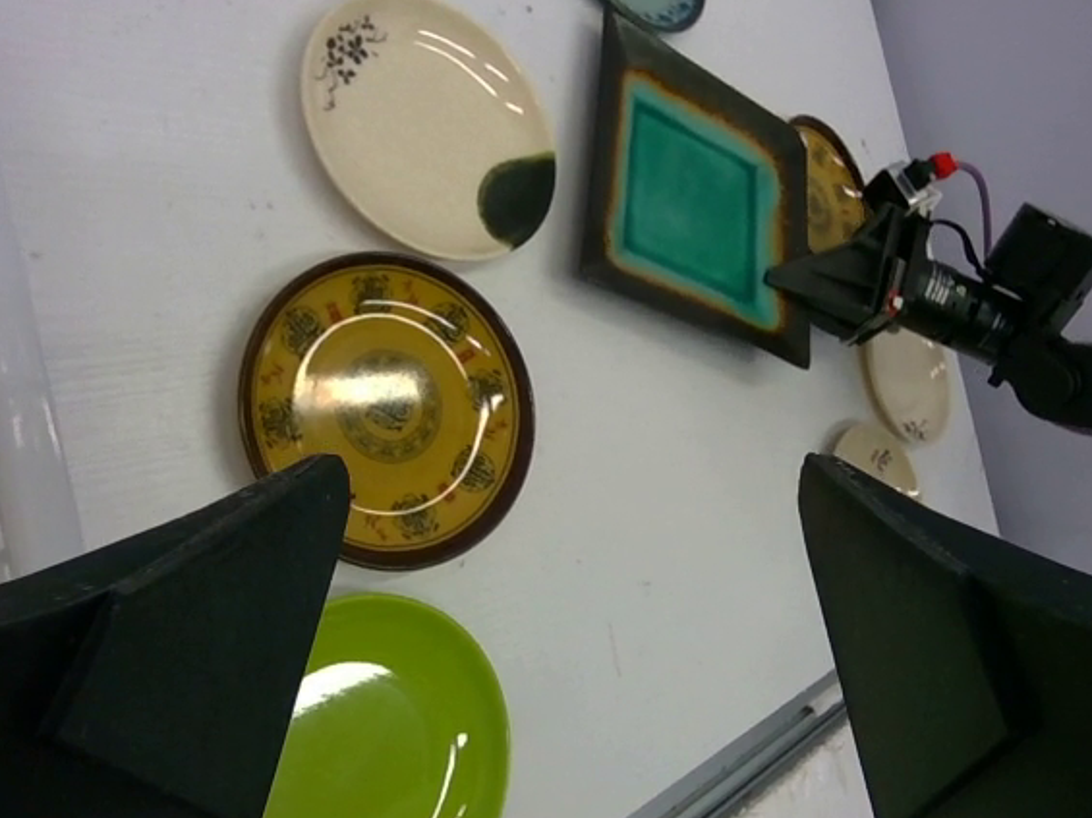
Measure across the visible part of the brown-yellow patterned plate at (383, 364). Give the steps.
Actual size ≈ 14.7 cm
Edges: (279, 297), (503, 516)
Size in the image = sqrt((503 - 279)^2 + (516 - 297)^2) = 313 px
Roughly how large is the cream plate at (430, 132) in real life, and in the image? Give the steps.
Actual size ≈ 14.6 cm
Edges: (346, 4), (509, 249)
Size in the image = sqrt((509 - 346)^2 + (249 - 4)^2) = 294 px
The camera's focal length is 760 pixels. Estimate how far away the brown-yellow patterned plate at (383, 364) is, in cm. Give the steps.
Depth = focal length * actual size / size in the image = 760 * 14.7 / 313 = 35.7 cm
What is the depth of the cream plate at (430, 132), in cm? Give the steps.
Depth = focal length * actual size / size in the image = 760 * 14.6 / 294 = 37.7 cm
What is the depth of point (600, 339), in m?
0.460
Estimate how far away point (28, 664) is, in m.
0.067
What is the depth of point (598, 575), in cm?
42.8
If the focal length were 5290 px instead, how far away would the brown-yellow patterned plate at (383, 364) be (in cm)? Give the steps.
Depth = focal length * actual size / size in the image = 5290 * 14.7 / 313 = 248.4 cm
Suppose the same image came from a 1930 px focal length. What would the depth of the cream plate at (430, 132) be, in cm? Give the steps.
Depth = focal length * actual size / size in the image = 1930 * 14.6 / 294 = 95.8 cm
